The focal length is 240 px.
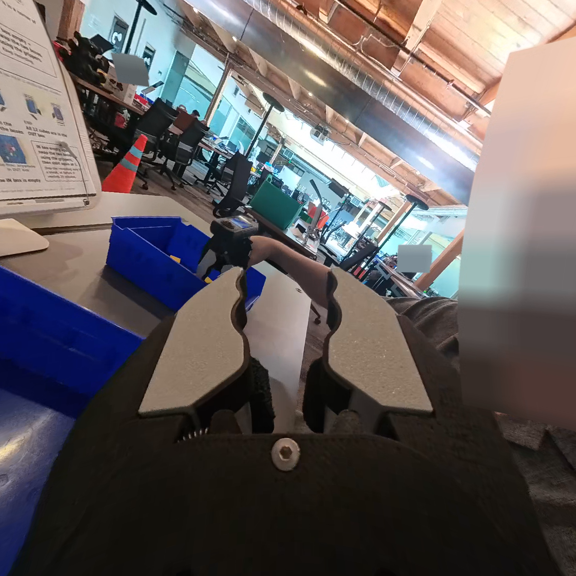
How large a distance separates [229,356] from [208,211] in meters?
4.137

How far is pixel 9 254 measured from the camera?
1.231ft

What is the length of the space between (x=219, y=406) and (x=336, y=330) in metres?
0.045

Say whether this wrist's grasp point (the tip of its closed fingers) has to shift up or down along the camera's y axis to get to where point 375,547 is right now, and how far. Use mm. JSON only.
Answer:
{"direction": "down", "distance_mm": 51}

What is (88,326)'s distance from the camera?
26.3 centimetres

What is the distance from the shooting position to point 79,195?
0.420m

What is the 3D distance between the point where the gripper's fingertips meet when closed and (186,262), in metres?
0.587

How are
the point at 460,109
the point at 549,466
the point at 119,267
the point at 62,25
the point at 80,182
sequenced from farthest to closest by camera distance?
the point at 62,25, the point at 460,109, the point at 119,267, the point at 80,182, the point at 549,466

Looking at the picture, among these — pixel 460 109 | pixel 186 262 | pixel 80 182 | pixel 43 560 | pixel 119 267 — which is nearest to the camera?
pixel 43 560

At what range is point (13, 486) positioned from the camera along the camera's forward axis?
20.4 centimetres

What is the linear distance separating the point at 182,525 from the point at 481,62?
4.618 metres

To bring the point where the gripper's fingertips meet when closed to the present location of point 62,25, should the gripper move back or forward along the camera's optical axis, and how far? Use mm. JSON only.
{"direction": "forward", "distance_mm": 3834}

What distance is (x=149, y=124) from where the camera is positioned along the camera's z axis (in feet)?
8.397

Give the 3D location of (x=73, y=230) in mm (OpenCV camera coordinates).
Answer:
(-459, -124, 517)

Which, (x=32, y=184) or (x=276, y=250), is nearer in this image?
(x=32, y=184)

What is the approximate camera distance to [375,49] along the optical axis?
3415mm

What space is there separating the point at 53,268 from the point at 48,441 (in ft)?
0.978

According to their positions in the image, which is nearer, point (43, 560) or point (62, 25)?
point (43, 560)

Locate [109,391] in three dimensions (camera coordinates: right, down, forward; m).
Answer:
(-0.049, 0.028, 0.065)

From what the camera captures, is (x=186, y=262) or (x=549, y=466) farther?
(x=186, y=262)

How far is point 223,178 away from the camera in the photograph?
4.730 metres

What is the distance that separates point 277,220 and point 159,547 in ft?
7.369

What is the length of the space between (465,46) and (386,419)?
178.76 inches

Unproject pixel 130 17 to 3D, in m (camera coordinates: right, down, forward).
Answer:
(-3.229, -5.551, 4.960)

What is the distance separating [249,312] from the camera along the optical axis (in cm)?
65.4

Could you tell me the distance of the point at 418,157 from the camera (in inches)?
155.08

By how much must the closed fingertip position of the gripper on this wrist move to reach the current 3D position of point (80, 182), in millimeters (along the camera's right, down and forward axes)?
(-362, -174, 279)
